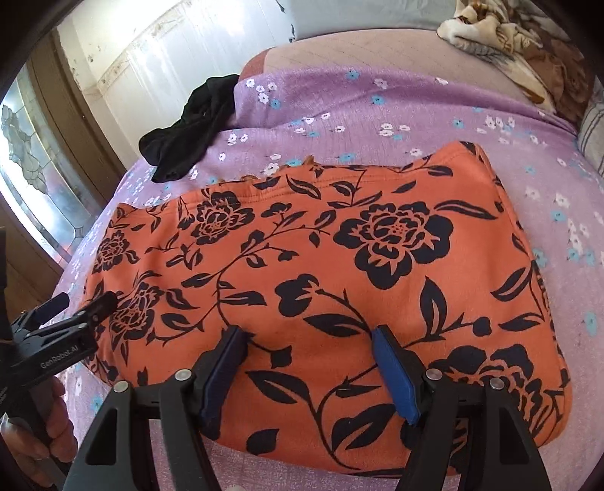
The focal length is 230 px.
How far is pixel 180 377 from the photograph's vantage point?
66 mm

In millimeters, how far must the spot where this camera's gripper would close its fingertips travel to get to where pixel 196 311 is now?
72

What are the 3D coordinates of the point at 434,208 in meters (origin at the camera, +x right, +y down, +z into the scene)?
(0.089, -0.039, 0.139)

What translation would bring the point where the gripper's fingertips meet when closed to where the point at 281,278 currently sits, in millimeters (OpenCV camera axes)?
(-16, -29, 10)

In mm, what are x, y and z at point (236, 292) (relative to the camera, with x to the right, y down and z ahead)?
(-44, 17, 142)

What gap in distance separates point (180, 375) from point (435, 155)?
240 millimetres

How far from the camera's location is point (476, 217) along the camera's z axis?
12.1 centimetres

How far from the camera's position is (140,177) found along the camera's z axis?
0.521m

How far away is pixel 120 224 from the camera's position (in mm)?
253

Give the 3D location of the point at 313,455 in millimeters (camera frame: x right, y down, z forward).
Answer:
(3, 80, 73)

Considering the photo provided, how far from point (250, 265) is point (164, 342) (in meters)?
0.079

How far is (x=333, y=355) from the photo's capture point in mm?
102

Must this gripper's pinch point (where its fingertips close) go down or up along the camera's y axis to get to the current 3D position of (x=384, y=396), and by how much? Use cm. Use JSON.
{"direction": "down", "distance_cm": 2.1}

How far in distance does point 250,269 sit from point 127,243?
215 millimetres

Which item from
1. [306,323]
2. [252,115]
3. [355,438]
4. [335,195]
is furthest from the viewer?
[252,115]

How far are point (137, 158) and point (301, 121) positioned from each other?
108.5 centimetres

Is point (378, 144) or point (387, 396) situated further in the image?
point (378, 144)

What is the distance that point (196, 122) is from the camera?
42.8 cm

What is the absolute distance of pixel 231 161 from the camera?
1.187ft

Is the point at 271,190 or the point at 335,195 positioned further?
the point at 271,190

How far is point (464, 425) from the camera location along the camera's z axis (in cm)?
6.3

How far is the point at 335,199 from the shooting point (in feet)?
0.638

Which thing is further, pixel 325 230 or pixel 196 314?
pixel 325 230

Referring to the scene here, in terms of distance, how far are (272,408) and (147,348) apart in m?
0.090

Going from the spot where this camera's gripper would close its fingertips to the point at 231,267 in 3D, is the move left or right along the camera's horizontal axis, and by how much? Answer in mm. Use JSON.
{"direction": "left", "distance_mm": 56}

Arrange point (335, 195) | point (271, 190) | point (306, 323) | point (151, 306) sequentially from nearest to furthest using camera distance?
1. point (306, 323)
2. point (151, 306)
3. point (335, 195)
4. point (271, 190)

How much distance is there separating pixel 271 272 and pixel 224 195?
131mm
